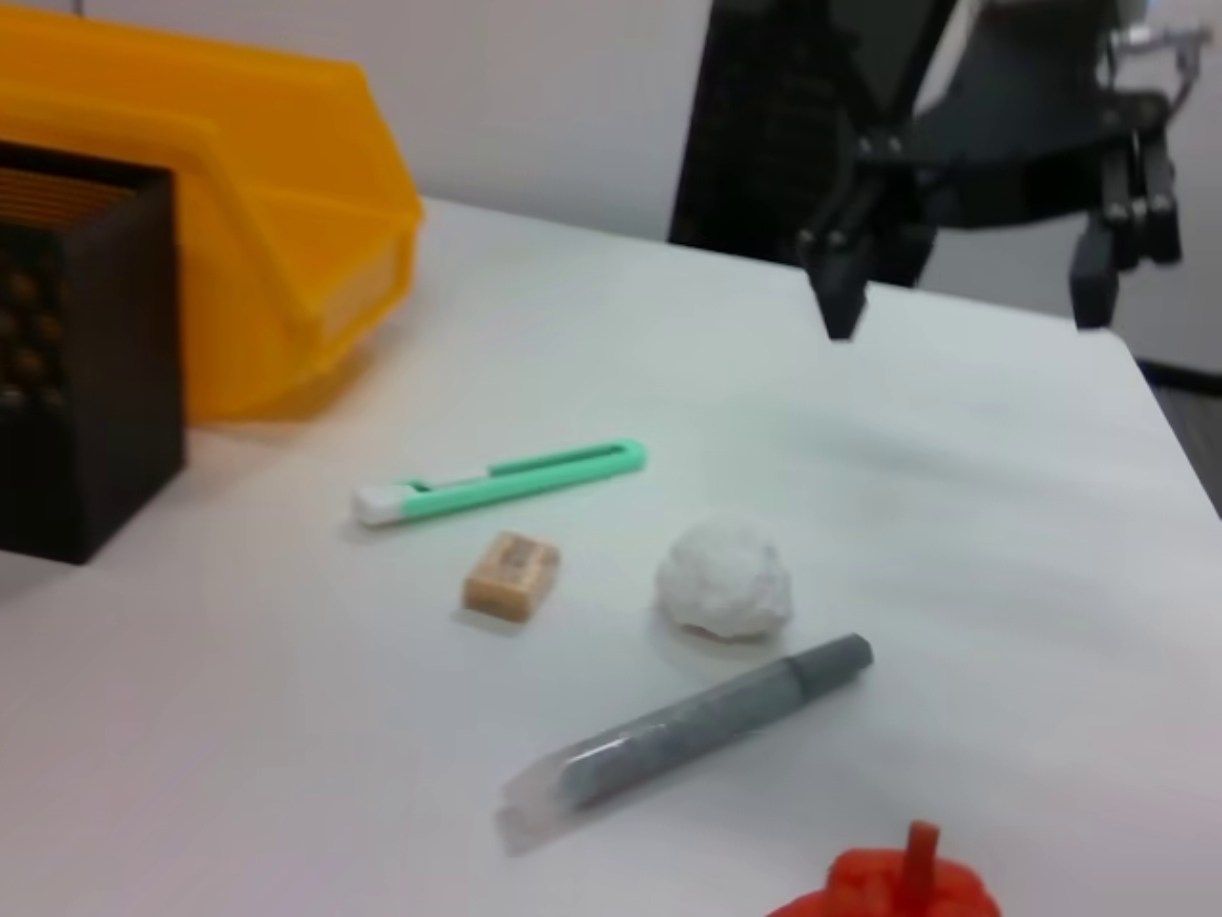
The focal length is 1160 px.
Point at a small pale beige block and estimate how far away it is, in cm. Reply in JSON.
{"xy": [510, 581], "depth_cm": 36.5}
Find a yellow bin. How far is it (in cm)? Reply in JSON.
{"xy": [298, 201], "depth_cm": 52.9}
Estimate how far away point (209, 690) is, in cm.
32.3
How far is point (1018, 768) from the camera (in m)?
0.34
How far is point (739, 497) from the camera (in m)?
0.46
